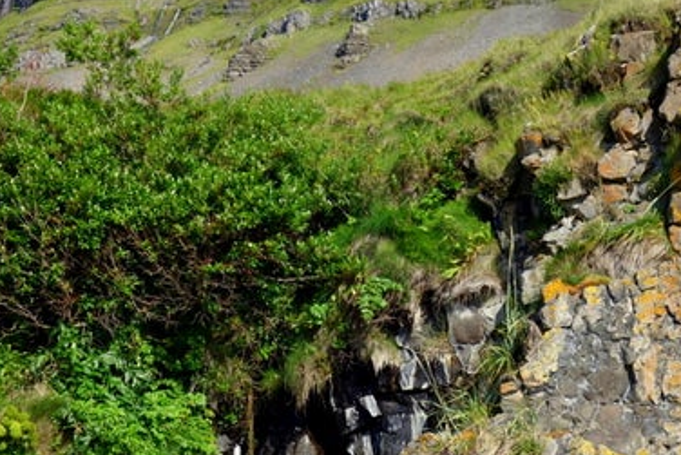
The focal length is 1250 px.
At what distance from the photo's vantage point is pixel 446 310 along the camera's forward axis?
12306mm

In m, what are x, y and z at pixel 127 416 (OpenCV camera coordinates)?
(-2.18, 1.93, 12.69)

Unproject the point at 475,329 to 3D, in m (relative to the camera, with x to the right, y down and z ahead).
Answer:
(1.31, 0.99, 12.09)

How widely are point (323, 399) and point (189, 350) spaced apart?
157cm

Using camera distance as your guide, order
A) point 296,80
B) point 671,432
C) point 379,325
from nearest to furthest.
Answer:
point 671,432, point 379,325, point 296,80

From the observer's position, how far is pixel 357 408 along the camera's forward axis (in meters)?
12.5

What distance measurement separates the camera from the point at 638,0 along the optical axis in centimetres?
1363

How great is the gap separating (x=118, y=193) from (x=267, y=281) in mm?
1822

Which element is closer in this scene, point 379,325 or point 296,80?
point 379,325

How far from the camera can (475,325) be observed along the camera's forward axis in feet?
39.7

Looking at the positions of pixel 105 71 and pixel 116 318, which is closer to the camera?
pixel 116 318

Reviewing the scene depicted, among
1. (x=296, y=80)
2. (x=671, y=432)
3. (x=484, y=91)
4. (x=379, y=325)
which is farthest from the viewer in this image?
(x=296, y=80)

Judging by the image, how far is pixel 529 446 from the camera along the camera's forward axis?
10704 millimetres

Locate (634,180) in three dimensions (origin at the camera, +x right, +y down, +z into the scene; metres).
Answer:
(2.77, -0.44, 11.80)

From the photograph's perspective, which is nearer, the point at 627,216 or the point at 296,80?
the point at 627,216

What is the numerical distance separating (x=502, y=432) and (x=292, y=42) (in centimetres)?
6440

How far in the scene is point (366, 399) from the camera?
12.5 metres

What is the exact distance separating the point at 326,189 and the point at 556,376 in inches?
152

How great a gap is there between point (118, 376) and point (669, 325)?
18.7 ft

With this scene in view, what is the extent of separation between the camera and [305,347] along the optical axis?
13.0m

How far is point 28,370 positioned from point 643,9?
7486 millimetres

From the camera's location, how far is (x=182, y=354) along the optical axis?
13.3 metres

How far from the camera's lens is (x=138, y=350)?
13.1 meters
